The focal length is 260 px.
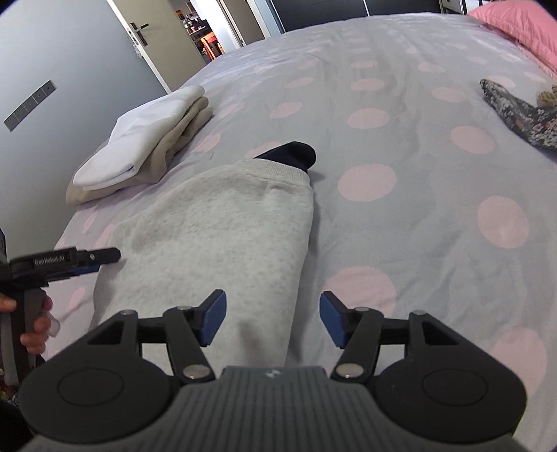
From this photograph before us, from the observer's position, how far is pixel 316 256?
0.262 meters

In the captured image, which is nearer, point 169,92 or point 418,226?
point 418,226

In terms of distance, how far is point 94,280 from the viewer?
0.396 meters

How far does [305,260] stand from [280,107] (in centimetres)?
37.7

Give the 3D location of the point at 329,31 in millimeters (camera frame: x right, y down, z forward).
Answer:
(250, -929, 899)

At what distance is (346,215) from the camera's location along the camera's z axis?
28.1 cm

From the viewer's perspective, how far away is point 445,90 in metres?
0.367

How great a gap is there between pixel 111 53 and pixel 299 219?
6.958ft

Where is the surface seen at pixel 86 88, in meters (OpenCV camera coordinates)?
(-1.292, -1.012, 1.226)

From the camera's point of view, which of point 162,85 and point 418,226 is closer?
point 418,226

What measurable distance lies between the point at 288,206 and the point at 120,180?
1.346 ft

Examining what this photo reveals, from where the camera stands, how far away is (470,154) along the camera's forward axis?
264 mm

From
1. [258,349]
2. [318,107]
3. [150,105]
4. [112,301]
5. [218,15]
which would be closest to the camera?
[258,349]

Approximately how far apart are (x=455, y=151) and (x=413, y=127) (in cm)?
8.1

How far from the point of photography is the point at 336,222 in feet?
0.916

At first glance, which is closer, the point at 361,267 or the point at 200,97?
the point at 361,267

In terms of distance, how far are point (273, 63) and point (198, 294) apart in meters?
0.836

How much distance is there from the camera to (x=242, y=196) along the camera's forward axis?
27.4cm

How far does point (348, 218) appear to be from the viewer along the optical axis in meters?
0.277

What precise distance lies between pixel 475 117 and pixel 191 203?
452 millimetres

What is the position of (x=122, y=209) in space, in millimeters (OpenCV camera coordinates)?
(-326, -56, 492)

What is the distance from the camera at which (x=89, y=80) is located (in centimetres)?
123.0

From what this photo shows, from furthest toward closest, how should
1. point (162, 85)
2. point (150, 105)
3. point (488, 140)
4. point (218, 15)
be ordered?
point (218, 15) > point (162, 85) > point (150, 105) > point (488, 140)
